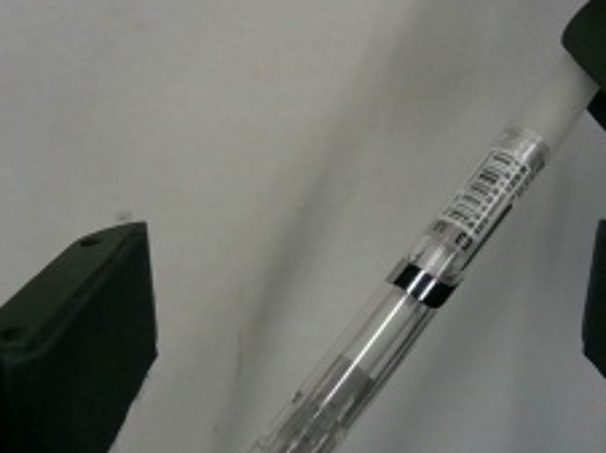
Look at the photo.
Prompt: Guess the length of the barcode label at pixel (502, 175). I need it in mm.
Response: Around 18 mm, longest side.

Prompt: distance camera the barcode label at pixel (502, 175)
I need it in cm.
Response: Its depth is about 11.4 cm.

